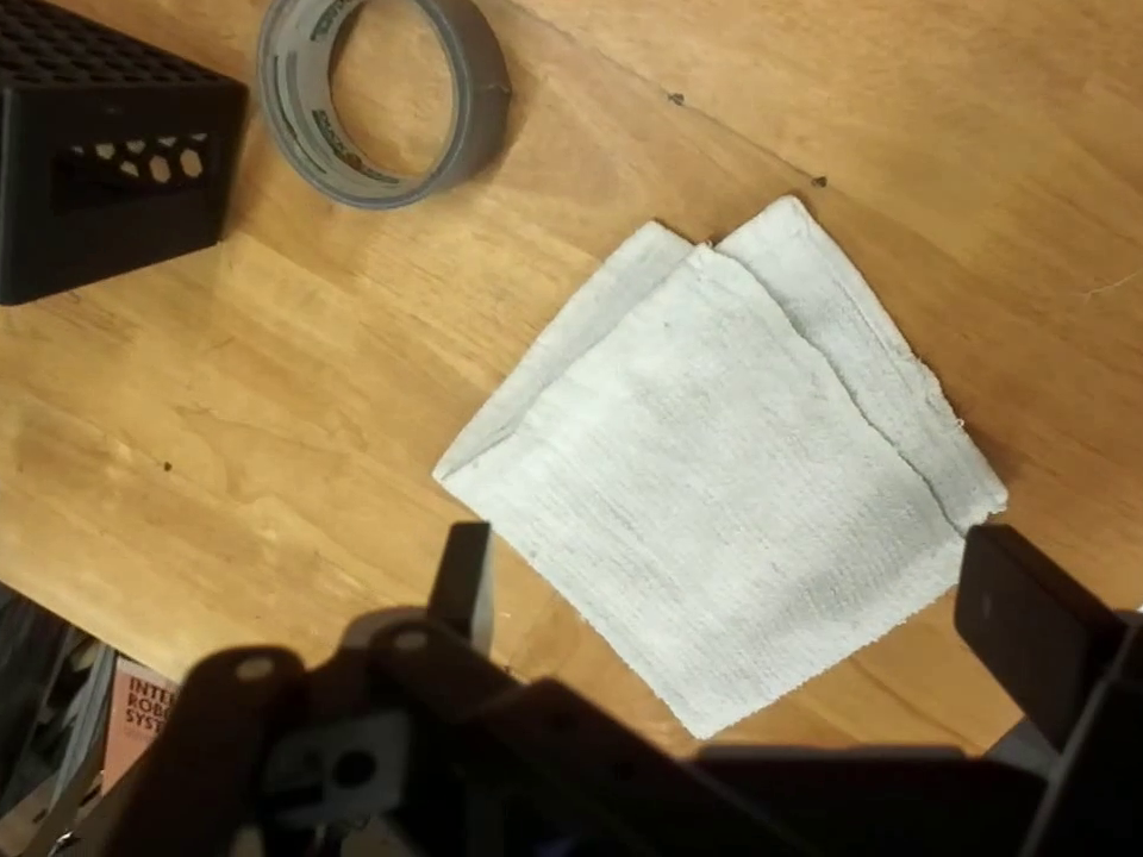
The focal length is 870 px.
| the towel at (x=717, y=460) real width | 21 cm |
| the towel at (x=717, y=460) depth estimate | 40 cm |
